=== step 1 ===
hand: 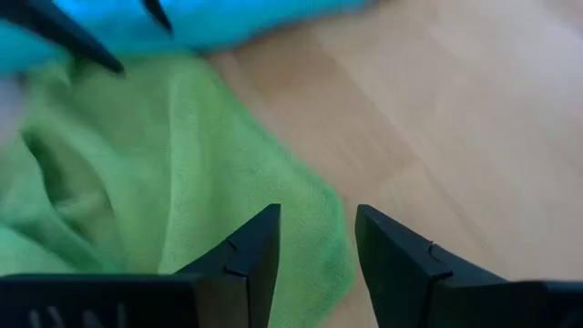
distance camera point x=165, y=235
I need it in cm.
The depth of point x=165, y=235 is 16.4 cm.
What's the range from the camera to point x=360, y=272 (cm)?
In this image, the depth of point x=360, y=272 is roughly 13.8 cm.
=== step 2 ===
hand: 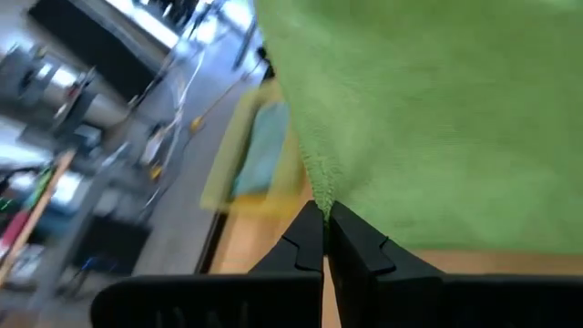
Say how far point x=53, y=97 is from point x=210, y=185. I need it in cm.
The distance of point x=53, y=97 from point x=210, y=185 is about 336.2 cm.
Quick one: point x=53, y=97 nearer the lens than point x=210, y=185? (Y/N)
N
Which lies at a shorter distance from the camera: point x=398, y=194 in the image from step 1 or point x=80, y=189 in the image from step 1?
Between point x=398, y=194 in the image from step 1 and point x=80, y=189 in the image from step 1, the one closer to the camera is point x=398, y=194 in the image from step 1.
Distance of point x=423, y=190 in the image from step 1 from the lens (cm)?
From where the picture was taken, point x=423, y=190 in the image from step 1 is about 14.0 cm away.
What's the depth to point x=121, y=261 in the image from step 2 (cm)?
From the look of it, point x=121, y=261 in the image from step 2 is 265.7 cm from the camera.
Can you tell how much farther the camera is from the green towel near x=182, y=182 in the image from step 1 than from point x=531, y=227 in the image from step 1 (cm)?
The front-to-back separation from point x=531, y=227 in the image from step 1 back to the green towel near x=182, y=182 in the image from step 1 is 3.2 cm.
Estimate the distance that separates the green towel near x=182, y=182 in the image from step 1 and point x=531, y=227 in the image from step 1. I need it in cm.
Measured in 3D, the distance from the green towel near x=182, y=182 in the image from step 1 to point x=531, y=227 in the image from step 1 is 16.6 cm.
